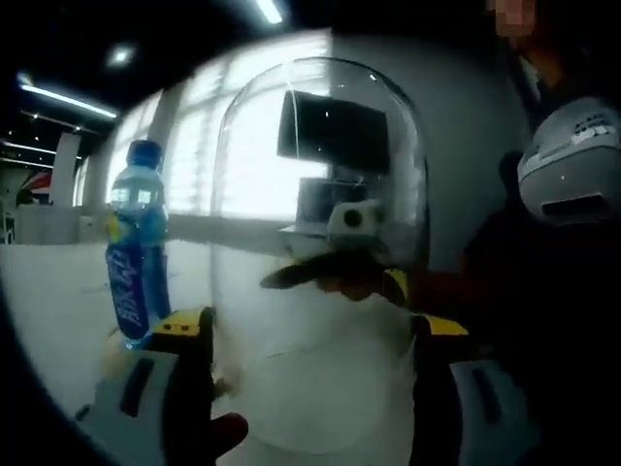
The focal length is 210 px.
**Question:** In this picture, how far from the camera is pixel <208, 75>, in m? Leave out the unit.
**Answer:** 1.516

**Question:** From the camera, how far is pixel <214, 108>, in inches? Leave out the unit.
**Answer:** 58.5

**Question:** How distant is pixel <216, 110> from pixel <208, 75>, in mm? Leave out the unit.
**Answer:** 634

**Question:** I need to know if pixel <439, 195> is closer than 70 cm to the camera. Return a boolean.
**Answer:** False

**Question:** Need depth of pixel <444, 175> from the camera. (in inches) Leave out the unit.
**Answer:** 39.2

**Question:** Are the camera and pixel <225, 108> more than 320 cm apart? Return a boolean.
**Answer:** False

